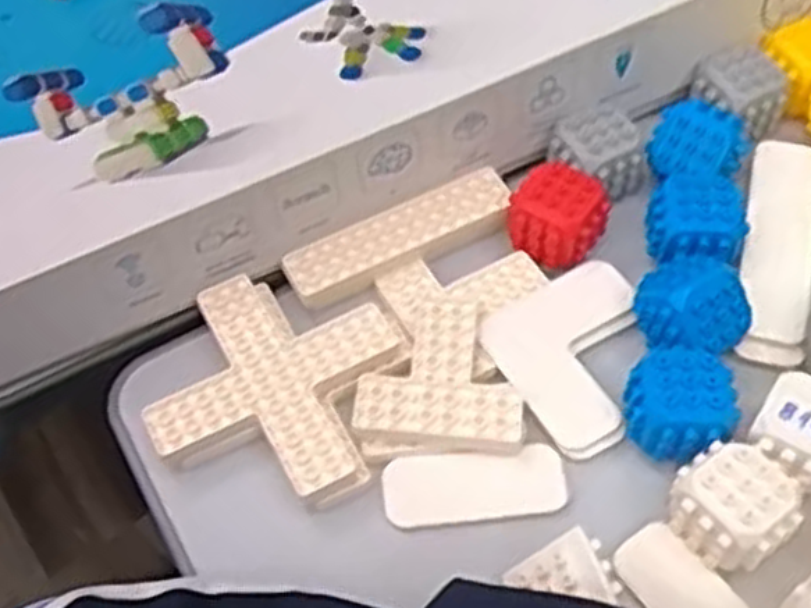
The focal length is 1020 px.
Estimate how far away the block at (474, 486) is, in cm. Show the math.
Endpoints: (382, 496), (565, 475)
Physical size ≈ 6.9 cm
Size in the image = √((565 - 382)² + (496 - 475)²) = 184 px
Depth = focal length × physical size / size in the image = 1020 × 6.9 / 184 = 38.2 cm
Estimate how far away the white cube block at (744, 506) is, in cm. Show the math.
Endpoints: (682, 467), (770, 554)
Physical size ≈ 4.3 cm
Size in the image = √((770 - 682)² + (554 - 467)²) = 124 px
Depth = focal length × physical size / size in the image = 1020 × 4.3 / 124 = 35.4 cm
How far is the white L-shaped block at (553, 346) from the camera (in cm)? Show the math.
Endpoints: (527, 296), (621, 439)
Physical size ≈ 6.8 cm
Size in the image = √((621 - 527)² + (439 - 296)²) = 171 px
Depth = focal length × physical size / size in the image = 1020 × 6.8 / 171 = 40.6 cm
